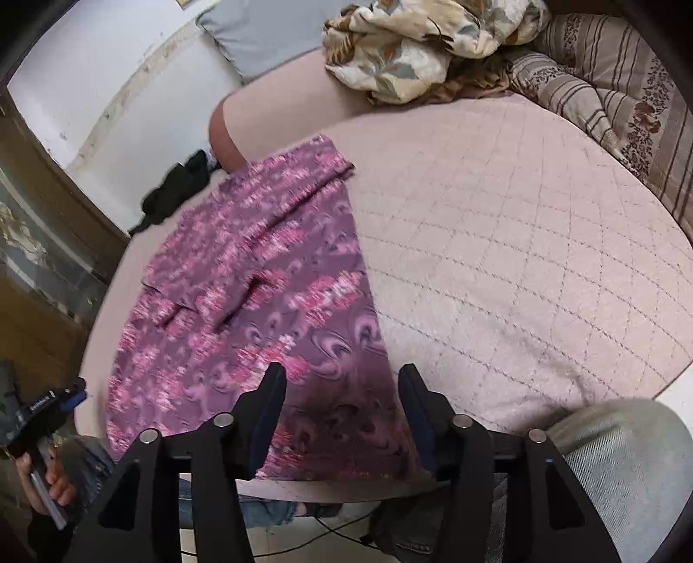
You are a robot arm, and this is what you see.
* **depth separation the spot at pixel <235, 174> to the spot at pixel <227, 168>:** 16.7 centimetres
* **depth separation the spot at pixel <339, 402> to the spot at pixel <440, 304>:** 2.4 centimetres
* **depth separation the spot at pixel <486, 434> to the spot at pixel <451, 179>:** 17.9 centimetres
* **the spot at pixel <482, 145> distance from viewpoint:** 25.6 centimetres
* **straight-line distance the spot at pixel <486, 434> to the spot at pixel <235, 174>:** 59.7 centimetres
